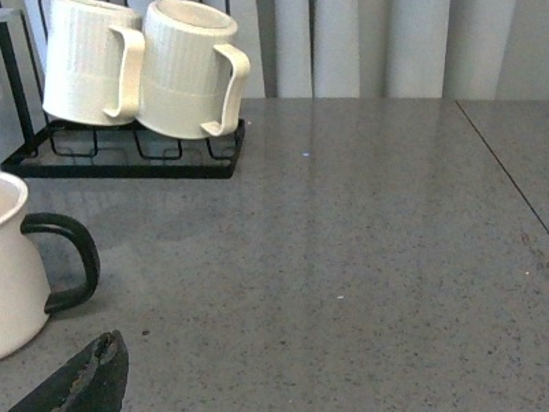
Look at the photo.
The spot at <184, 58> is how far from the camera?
442 mm

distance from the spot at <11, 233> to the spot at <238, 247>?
169 mm

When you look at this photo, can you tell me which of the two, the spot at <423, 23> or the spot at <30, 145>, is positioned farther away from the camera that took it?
the spot at <423, 23>

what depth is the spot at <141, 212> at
463 mm

